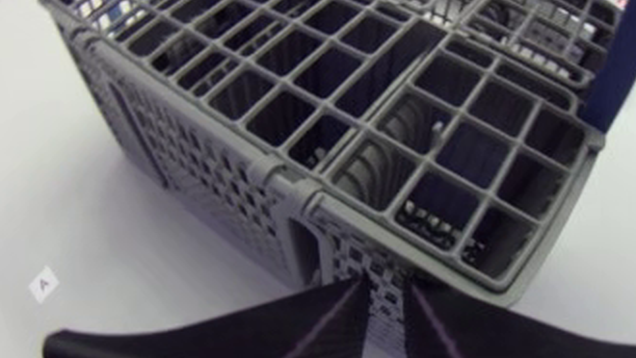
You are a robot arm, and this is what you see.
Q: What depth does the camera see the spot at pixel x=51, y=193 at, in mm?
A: roughly 240 millimeters
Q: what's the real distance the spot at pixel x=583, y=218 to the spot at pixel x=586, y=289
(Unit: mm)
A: roughly 48 millimeters
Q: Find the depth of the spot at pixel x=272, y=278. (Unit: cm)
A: roughly 21.1 centimeters
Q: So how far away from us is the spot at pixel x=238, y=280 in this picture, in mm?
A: roughly 212 millimeters
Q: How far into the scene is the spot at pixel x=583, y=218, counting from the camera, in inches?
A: roughly 9.0 inches
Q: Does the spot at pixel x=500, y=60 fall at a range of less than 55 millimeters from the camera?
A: no
